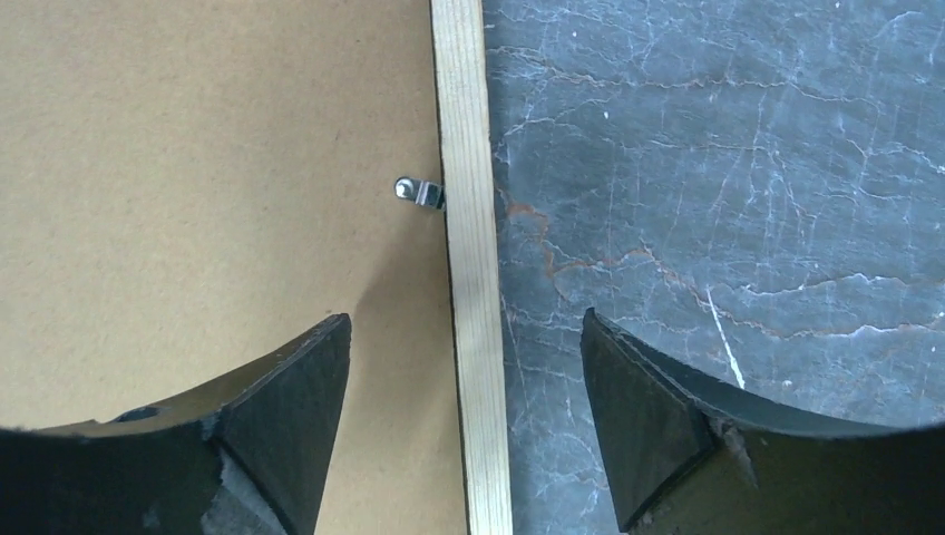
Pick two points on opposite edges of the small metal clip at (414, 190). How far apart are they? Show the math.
Actual size ≈ 1.7 cm
Endpoints: (395, 186), (445, 198)
Apparent size = √((445 - 395)² + (198 - 186)²) = 51 px
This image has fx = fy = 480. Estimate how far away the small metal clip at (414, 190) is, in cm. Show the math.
Depth = focal length · actual size / apparent size = 480 · 1.7 / 51 = 16.0 cm
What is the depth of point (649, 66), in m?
0.168
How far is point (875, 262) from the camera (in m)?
0.188
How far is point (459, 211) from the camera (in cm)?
15.9
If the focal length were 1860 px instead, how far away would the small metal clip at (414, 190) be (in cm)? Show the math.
Depth = focal length · actual size / apparent size = 1860 · 1.7 / 51 = 62.0 cm
